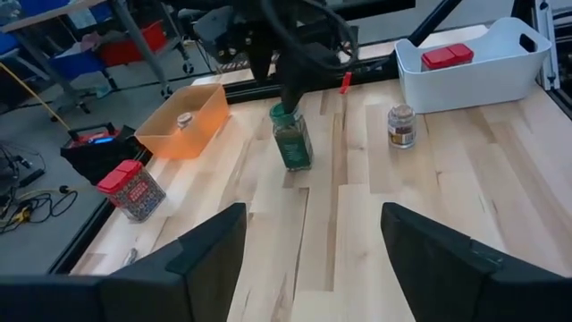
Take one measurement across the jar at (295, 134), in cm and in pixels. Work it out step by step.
Physical span ≈ 5.0 cm
Opposite edges: (275, 140), (307, 132)
Apparent span = sqrt((307 - 275)^2 + (140 - 132)^2) = 33 px
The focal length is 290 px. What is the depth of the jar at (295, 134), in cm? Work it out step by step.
Distance from the camera = focal length * physical span / apparent span = 290 * 5.0 / 33 = 43.9 cm
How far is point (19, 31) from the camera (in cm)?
293.8
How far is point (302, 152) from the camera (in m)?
0.446
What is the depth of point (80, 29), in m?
3.332
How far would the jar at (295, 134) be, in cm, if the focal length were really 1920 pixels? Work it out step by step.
Distance from the camera = focal length * physical span / apparent span = 1920 * 5.0 / 33 = 290.9 cm
